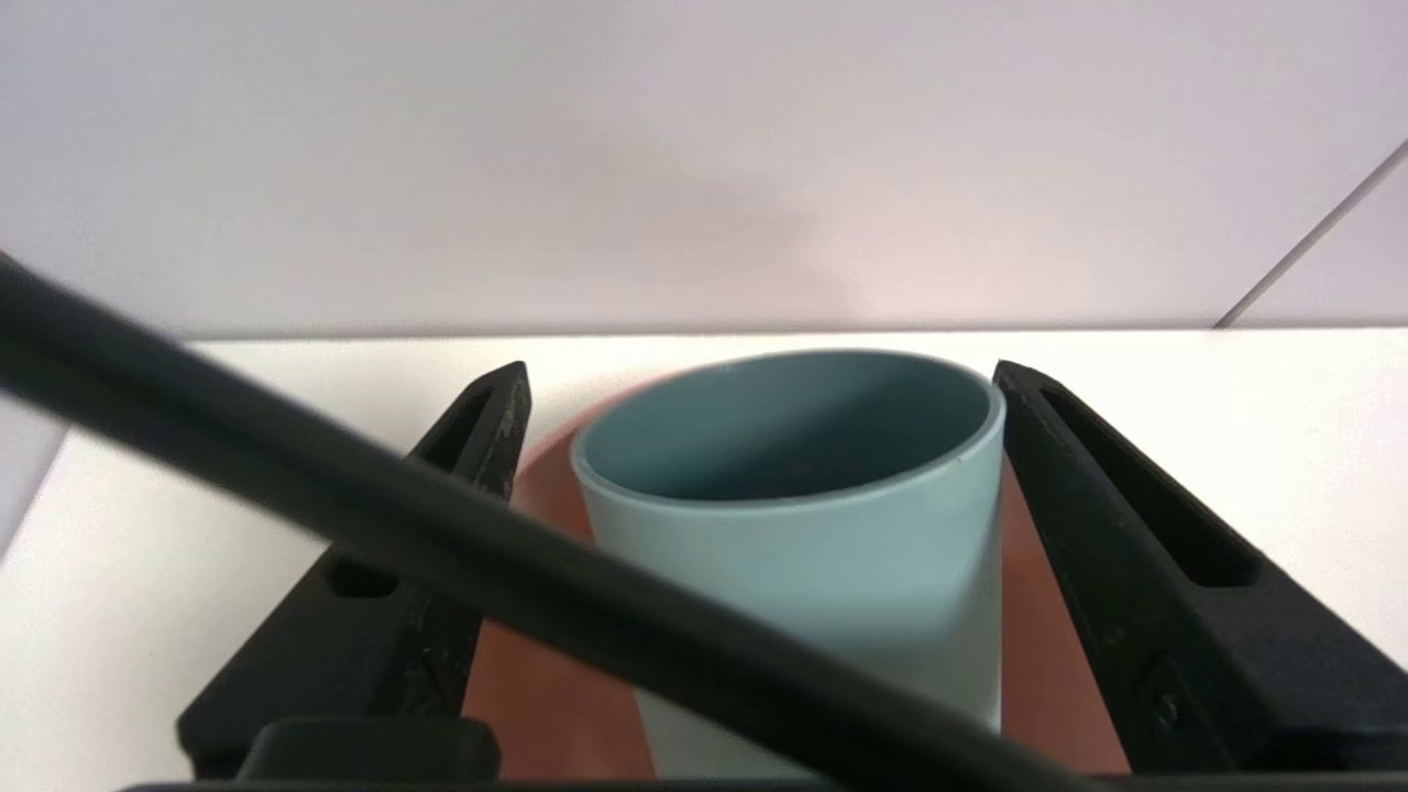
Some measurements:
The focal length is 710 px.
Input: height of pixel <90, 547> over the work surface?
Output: It's 0 mm up.
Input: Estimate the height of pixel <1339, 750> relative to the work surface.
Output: Its height is 145 mm.
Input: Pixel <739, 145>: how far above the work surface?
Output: It's 85 mm up.
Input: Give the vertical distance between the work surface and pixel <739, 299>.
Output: It's 18 mm up.
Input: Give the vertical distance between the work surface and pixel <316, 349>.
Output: It's 0 mm up.
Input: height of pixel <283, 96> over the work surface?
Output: Its height is 104 mm.
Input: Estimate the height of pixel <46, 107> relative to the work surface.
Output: It's 103 mm up.
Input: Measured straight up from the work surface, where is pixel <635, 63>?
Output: Its height is 110 mm.
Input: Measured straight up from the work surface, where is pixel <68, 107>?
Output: Its height is 103 mm.
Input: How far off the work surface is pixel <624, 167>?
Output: It's 78 mm up.
